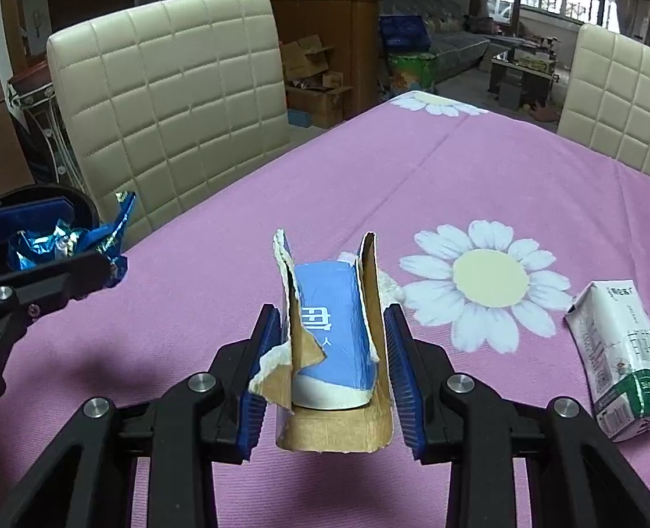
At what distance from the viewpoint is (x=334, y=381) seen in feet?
0.350

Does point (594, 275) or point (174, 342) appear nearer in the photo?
point (174, 342)

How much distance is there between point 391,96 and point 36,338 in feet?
9.183

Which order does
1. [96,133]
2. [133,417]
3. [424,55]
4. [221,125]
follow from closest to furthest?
[133,417] < [96,133] < [221,125] < [424,55]

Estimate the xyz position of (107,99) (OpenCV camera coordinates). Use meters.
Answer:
(-0.301, -0.218, 0.386)

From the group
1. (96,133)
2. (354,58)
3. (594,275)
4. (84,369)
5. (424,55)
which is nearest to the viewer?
(84,369)

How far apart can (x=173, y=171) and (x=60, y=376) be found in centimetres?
41.2

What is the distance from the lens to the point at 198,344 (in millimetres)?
214

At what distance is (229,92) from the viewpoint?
0.535 m

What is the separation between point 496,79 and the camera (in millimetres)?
2649

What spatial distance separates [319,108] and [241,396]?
7.604 feet

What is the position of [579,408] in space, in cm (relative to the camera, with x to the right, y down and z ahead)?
(6.0, 3.6, 6.4)

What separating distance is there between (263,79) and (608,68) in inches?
25.77

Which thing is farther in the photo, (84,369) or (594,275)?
(594,275)

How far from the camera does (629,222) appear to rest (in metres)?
0.292

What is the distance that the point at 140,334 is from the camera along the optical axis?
0.218m

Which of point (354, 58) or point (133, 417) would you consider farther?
point (354, 58)

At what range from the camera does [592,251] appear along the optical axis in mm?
262

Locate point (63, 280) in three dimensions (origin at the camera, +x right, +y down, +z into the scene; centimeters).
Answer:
(-10.1, 0.9, 11.1)

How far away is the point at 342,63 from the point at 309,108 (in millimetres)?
381

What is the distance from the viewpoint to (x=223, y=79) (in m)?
0.515

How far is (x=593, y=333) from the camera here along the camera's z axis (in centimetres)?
17.8

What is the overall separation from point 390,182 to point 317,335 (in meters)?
0.259
